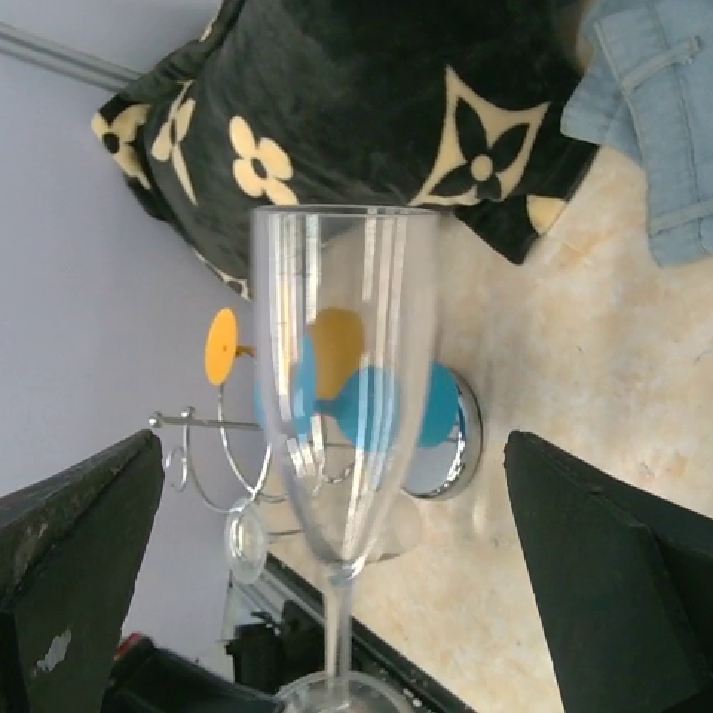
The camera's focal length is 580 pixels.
Prompt: the depth at the blue denim cloth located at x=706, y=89?
Options: 24.5 cm | 41.9 cm
Response: 41.9 cm

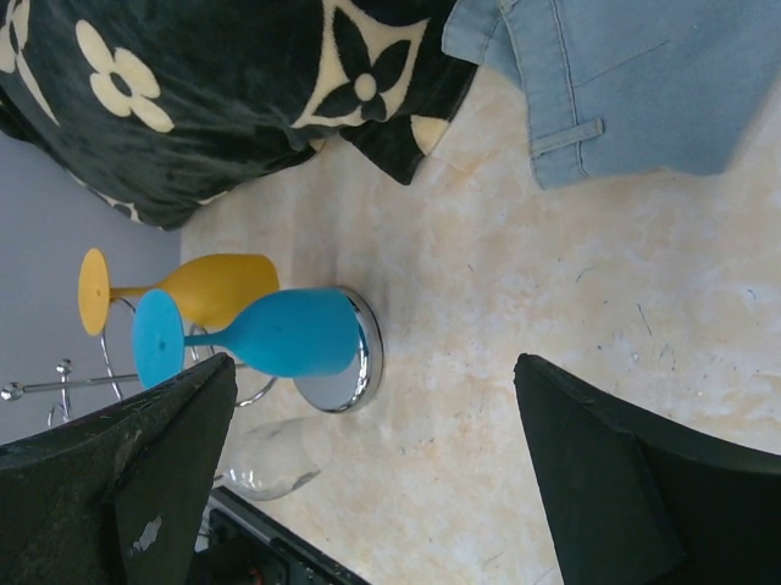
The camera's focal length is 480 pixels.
Prompt: the depth at the yellow goblet?
Options: 46.0 cm | 163.6 cm | 24.4 cm | 86.8 cm
Response: 46.0 cm

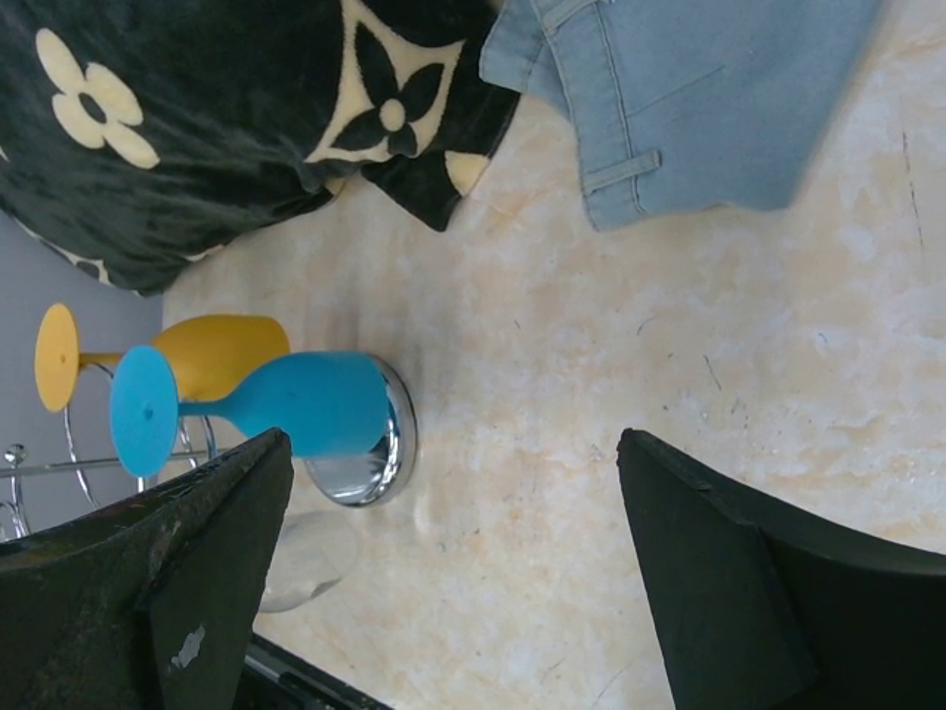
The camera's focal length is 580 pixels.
Prompt: the depth at the pale blue denim cloth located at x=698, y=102?
Options: 22.9 cm | 35.7 cm
Response: 35.7 cm

